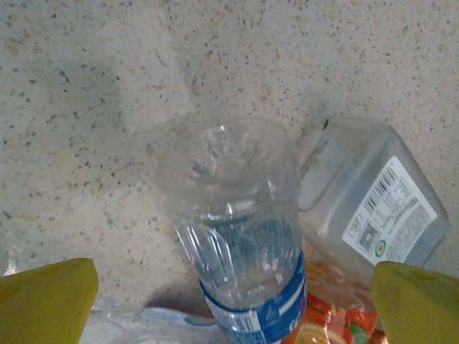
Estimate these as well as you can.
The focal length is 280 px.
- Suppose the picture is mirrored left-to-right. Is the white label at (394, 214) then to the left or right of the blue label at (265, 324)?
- Left.
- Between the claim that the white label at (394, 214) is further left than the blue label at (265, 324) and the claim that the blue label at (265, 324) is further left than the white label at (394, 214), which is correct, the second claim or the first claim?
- The second claim.
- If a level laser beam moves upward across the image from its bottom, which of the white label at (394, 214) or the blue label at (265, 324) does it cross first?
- The blue label.
